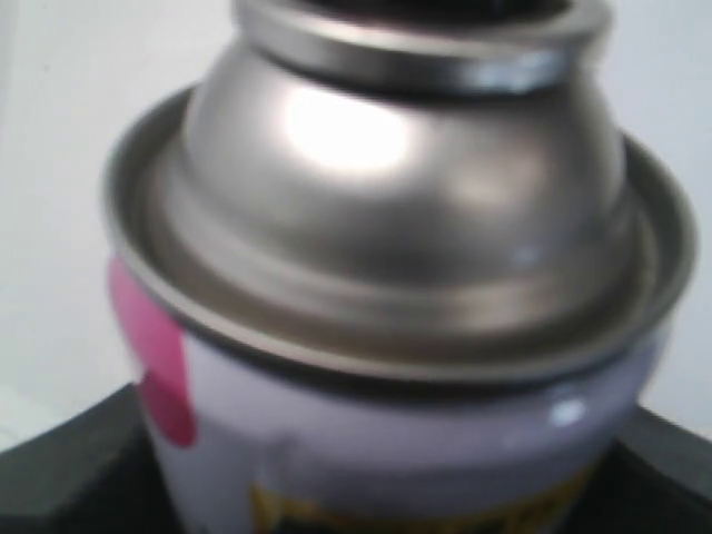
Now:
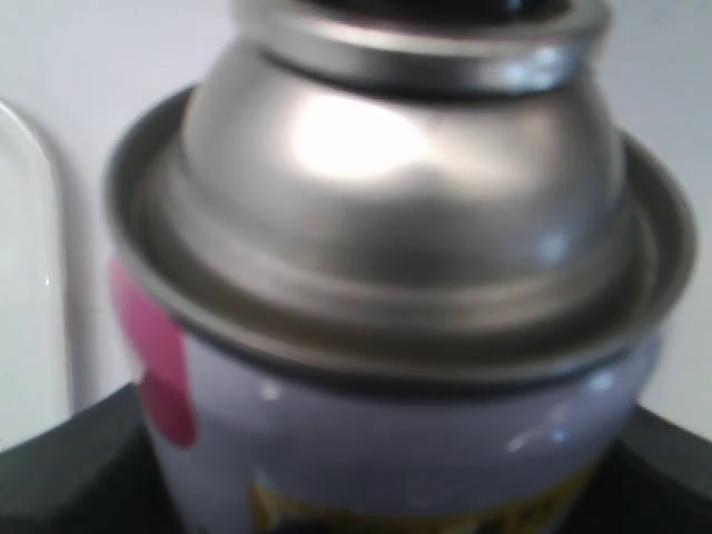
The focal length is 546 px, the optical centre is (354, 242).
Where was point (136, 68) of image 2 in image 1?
out of view
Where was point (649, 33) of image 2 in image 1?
out of view
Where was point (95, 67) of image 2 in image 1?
out of view
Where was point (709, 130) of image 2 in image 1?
out of view
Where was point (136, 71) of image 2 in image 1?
out of view
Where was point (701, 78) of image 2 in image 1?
out of view
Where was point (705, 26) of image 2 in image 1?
out of view
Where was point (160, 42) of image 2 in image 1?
out of view
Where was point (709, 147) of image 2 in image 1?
out of view
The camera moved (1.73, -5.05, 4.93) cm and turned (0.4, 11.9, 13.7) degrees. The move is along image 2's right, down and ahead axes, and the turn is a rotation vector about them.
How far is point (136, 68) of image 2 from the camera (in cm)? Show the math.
Match in image 1: out of view, so can't triangulate
Depth by eye ≈ 15.3 cm
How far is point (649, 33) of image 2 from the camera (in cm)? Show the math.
Match in image 1: out of view, so can't triangulate
Depth by eye ≈ 14.2 cm
